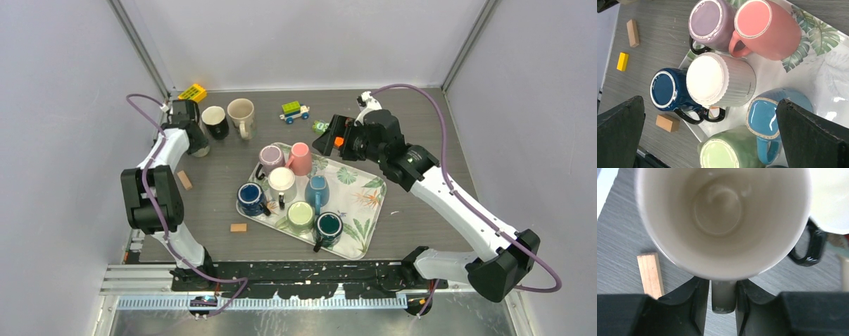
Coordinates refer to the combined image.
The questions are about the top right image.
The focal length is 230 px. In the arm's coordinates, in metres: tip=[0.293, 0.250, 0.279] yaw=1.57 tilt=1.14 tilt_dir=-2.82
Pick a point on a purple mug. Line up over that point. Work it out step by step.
Purple mug: pixel (712, 21)
Going straight down, the gripper lands at: (803, 108)
Gap right in the image ≈ -0.113 m
Gap up in the image ≈ 0.142 m
Image right, in the arm's axes = (cos(yaw), sin(yaw)) = (cos(1.57), sin(1.57)) = (0.001, 1.000)
Image up, in the arm's axes = (-sin(yaw), cos(yaw)) = (-1.000, 0.001)
Move = gap right · image right + gap up · image up = -0.113 · (0.001, 1.000) + 0.142 · (-1.000, 0.001) = (-0.142, -0.113) m
Target = tip + move = (0.293, 0.250) + (-0.142, -0.113) = (0.151, 0.137) m
Distance to move = √((-0.142)² + (-0.113)²) = 0.181 m
Lined up before the move (within 0.02 m)? 0.181 ≥ 0.02, so no
